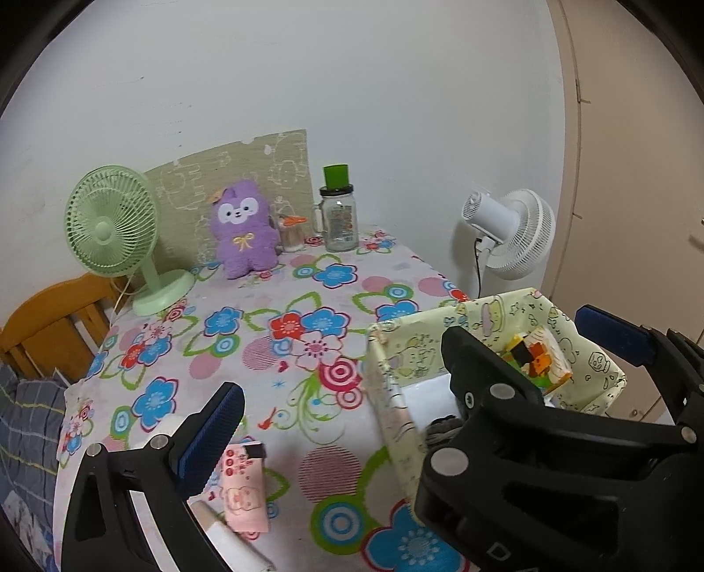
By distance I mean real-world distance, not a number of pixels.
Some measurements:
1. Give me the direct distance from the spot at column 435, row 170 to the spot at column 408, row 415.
approx 74.2 centimetres
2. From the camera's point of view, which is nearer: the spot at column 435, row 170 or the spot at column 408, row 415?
The spot at column 408, row 415 is in front.
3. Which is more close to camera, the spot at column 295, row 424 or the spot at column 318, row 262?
The spot at column 295, row 424 sits closer.
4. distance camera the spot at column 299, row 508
The depth is 18.2 centimetres.
